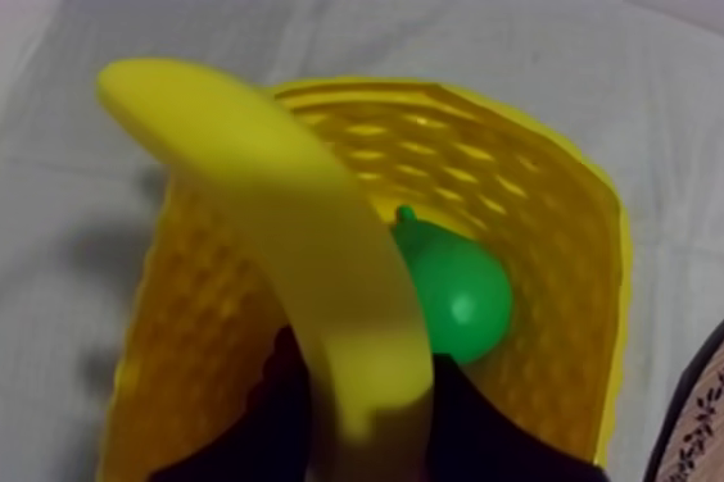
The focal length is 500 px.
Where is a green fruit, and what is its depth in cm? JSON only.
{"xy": [456, 272], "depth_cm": 24.7}
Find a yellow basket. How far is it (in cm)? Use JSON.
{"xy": [447, 153], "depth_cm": 25.7}
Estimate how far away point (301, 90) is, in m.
0.226
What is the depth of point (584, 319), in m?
0.210
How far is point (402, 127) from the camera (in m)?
0.247
